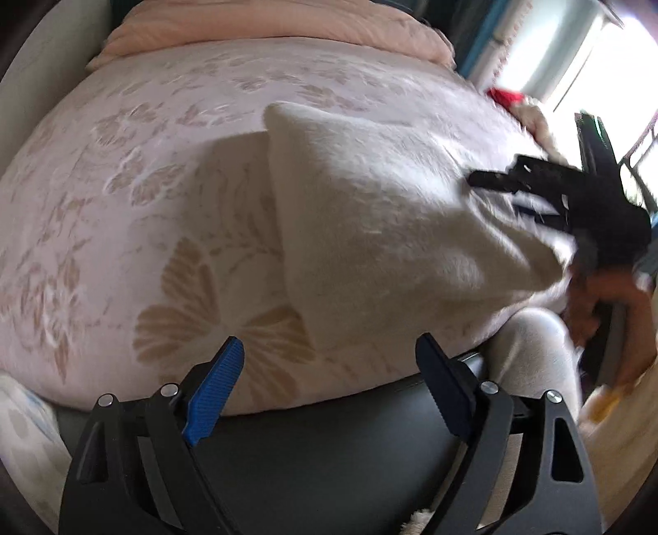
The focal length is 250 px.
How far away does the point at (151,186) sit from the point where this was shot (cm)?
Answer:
19.5 cm
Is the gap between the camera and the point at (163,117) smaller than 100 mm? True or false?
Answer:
false
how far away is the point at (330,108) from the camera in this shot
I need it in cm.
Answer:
33.6 cm
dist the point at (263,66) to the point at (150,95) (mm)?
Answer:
247 mm
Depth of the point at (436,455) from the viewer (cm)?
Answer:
16.1 cm
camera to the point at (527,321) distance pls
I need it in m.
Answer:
0.220 m
